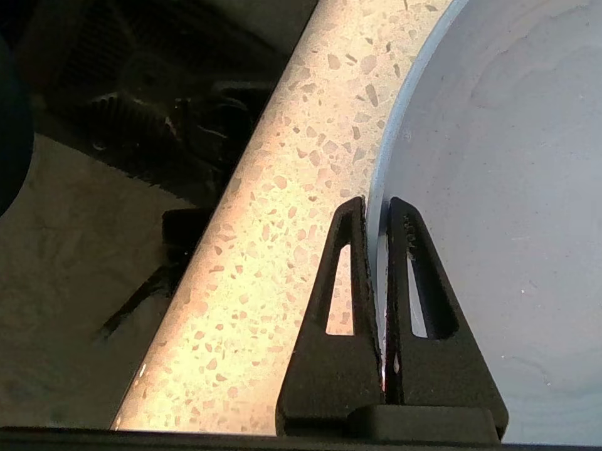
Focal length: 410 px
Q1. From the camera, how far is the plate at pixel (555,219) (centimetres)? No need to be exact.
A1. Around 16cm

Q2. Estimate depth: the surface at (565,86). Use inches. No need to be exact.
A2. Around 6in

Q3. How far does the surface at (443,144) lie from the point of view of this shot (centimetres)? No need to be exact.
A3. Around 14cm

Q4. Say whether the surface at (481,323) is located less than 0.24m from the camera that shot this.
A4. Yes

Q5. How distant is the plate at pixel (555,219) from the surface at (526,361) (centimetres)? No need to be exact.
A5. Around 6cm

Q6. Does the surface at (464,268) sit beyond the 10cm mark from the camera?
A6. Yes

